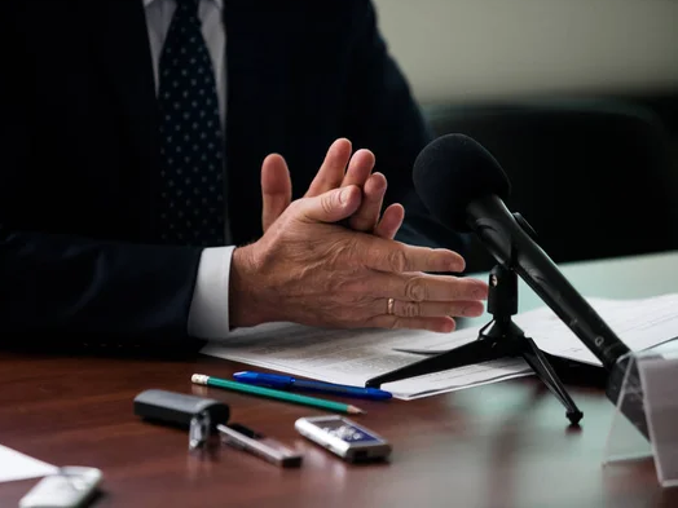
the white paper document near (355, 357) longest dimension ... 0.3 m.
longest side of the microphone near (515, 250) ... 0.3 m.
lens-to-green pencil near (276, 394) distance ... 1.4 m.
the blue pen near (308, 385) range from camera ... 1.4 m.
